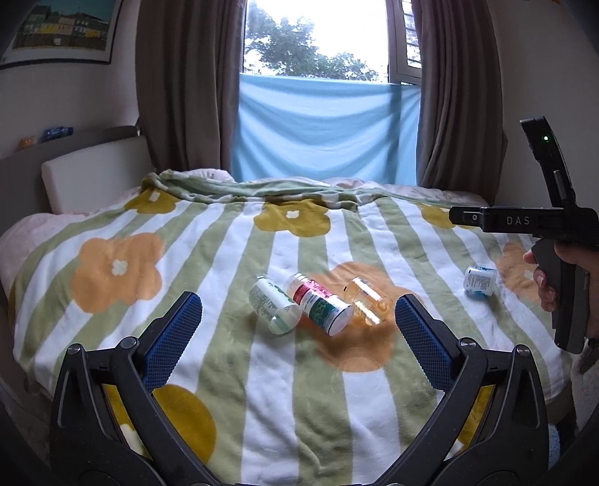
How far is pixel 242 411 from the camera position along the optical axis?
0.732 feet

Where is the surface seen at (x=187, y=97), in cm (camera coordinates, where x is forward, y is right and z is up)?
(87.3, -53.4, 63.2)

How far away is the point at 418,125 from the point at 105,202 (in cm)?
157.9

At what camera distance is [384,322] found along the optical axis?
367 mm

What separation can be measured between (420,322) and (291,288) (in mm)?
325

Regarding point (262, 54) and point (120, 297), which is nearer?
point (120, 297)

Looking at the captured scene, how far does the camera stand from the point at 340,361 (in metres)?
0.306

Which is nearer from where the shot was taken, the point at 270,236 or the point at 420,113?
the point at 270,236

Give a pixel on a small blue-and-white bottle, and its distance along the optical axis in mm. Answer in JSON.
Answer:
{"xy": [480, 280], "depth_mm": 377}

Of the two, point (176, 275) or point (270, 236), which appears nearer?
point (176, 275)

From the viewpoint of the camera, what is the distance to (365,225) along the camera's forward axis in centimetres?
69.8

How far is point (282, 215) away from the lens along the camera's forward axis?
0.744 m

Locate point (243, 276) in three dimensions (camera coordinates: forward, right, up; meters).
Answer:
(0.491, -0.125, -0.102)

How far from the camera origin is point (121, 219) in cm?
57.5

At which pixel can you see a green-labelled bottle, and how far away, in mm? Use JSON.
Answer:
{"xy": [273, 303], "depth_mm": 344}

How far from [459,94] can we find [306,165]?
989mm

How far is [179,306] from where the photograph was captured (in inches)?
3.59

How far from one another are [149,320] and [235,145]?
1.073 meters

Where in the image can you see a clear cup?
(367, 301)

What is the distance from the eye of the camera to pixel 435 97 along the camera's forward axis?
91.8cm
